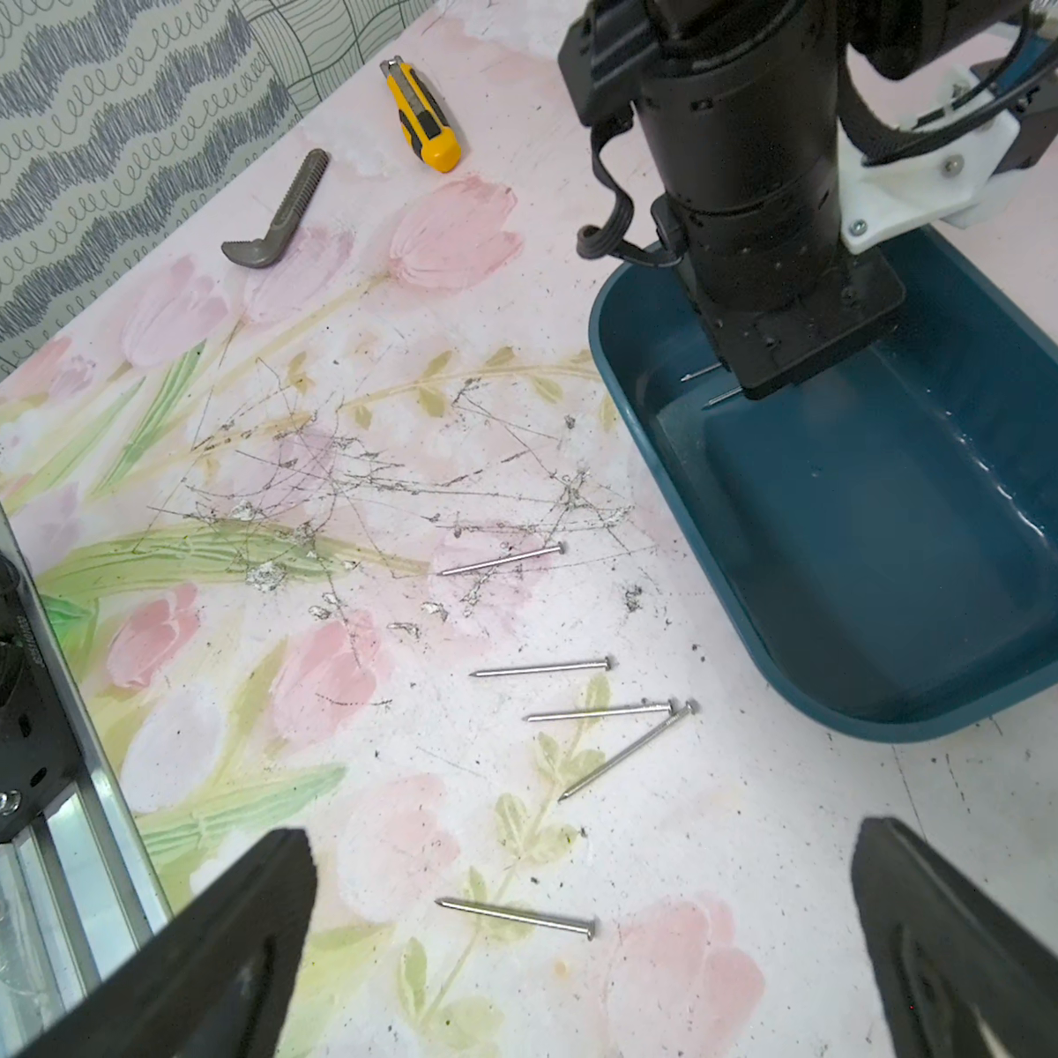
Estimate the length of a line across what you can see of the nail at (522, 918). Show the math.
Actual size ≈ 7.1 cm
Edge pixels: (440, 906), (594, 930)
Size in the image = sqrt((594 - 440)^2 + (930 - 906)^2) = 156 px
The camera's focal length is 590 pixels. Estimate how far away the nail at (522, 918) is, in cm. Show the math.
Depth = focal length * actual size / size in the image = 590 * 7.1 / 156 = 26.9 cm
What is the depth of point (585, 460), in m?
0.349
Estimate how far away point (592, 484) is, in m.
0.342
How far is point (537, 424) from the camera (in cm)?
36.7
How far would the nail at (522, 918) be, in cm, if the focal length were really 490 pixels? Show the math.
Depth = focal length * actual size / size in the image = 490 * 7.1 / 156 = 22.3 cm
